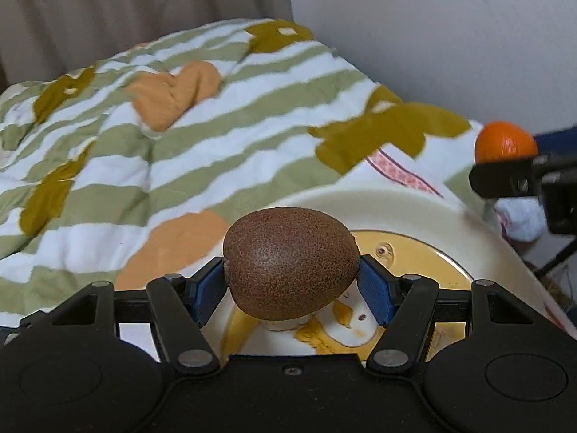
**Moving a pointer rightward across the image, is the mandarin seen at (x=504, y=142) reached after the brown kiwi seen at (x=290, y=269)?**
yes

**If paint floods the photo upward from the bottom, does the mandarin seen at (x=504, y=142) stay clear of it longer than the brown kiwi seen at (x=290, y=269)?**
yes

**Going from the bottom of the image toward the top, which do you get to later: the mandarin seen at (x=504, y=142) or the brown kiwi seen at (x=290, y=269)?**
the mandarin

**Were the wrist camera rolled upside down about its lens axis, would the brown kiwi seen at (x=290, y=269) show up to the left or right of the mandarin seen at (x=504, y=142)?**
right

